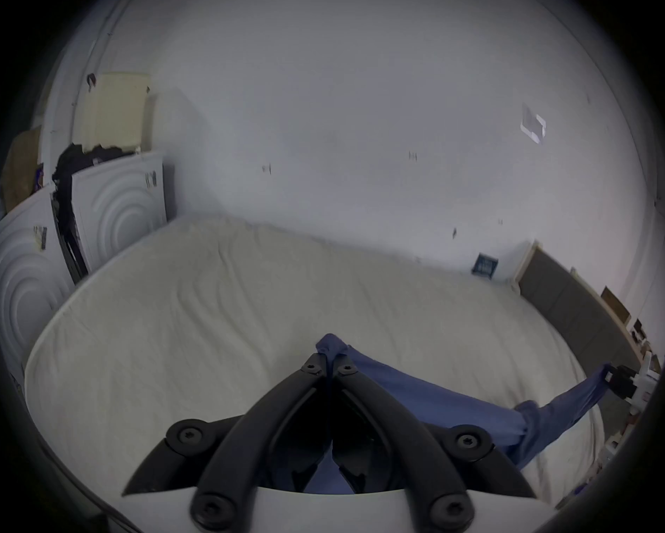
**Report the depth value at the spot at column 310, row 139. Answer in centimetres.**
Estimated at 75.7 centimetres.

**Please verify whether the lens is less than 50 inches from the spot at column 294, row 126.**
yep

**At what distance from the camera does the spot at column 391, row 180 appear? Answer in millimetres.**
812 millimetres or so.

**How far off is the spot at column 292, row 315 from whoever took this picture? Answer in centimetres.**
Close to 46.4 centimetres.

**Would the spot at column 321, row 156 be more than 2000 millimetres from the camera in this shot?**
nope

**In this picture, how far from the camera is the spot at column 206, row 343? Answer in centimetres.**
The camera is 33.6 centimetres from the spot at column 206, row 343.

